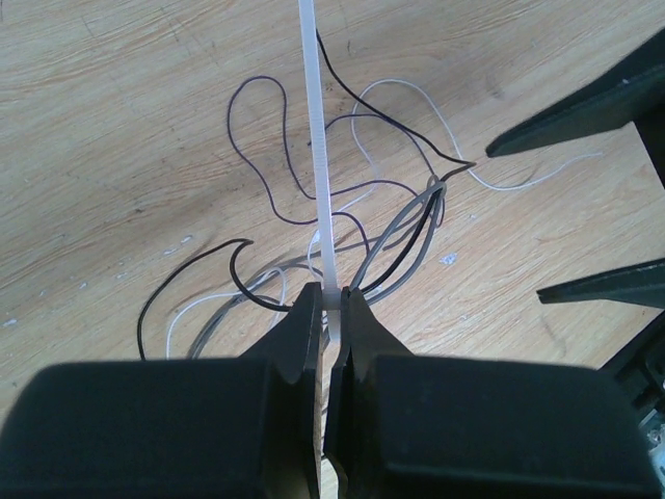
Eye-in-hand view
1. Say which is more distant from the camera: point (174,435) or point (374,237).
point (374,237)
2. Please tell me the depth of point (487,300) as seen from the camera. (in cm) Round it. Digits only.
36
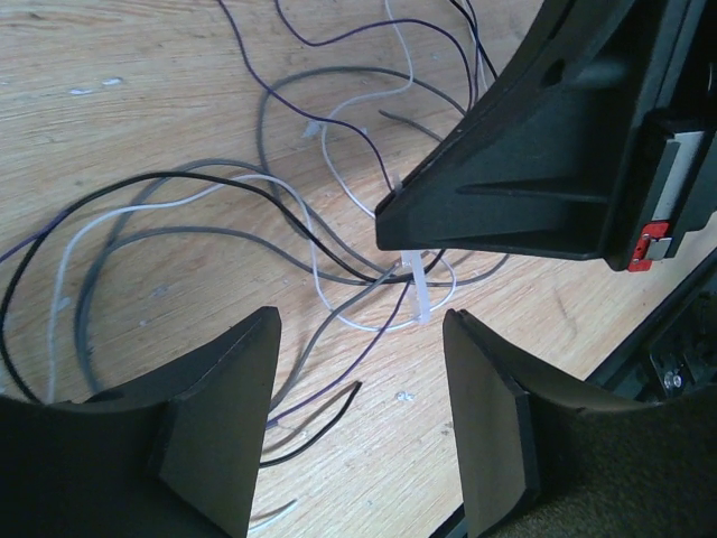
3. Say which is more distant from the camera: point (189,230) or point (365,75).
point (365,75)
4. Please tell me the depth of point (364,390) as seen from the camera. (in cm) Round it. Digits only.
25
